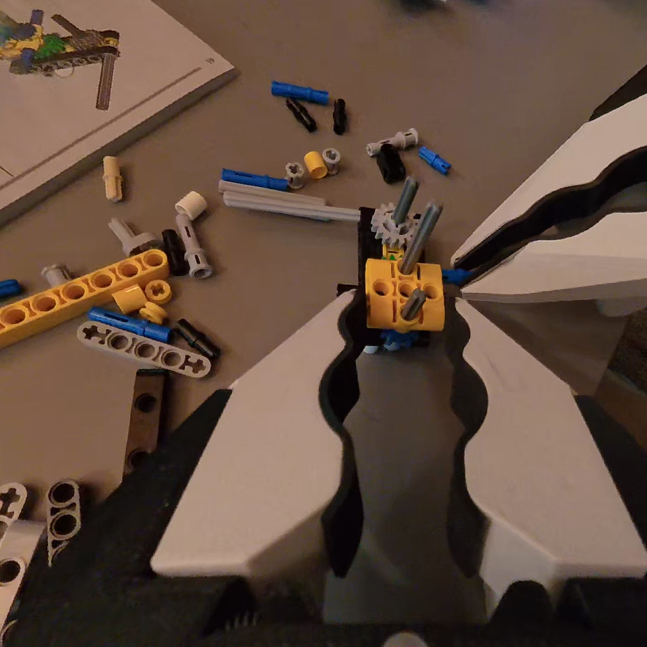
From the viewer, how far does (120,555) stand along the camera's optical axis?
0.070 m

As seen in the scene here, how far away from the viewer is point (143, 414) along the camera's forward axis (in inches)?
5.74

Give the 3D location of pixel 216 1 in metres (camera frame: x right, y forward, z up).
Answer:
(-0.044, 0.233, 0.145)

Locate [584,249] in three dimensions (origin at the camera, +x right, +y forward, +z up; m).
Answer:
(0.076, 0.124, 0.021)

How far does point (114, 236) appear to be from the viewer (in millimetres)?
178

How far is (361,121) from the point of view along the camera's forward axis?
0.704 feet

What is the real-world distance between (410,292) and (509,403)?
0.066 m

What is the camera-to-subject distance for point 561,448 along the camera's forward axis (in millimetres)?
74

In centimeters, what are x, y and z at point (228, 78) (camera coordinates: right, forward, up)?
(-3.6, 21.3, 10.2)

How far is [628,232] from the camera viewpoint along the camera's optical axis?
12.0cm

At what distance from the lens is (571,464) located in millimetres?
70

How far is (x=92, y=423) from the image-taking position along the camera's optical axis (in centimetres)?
15.1

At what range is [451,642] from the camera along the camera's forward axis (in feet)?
0.159
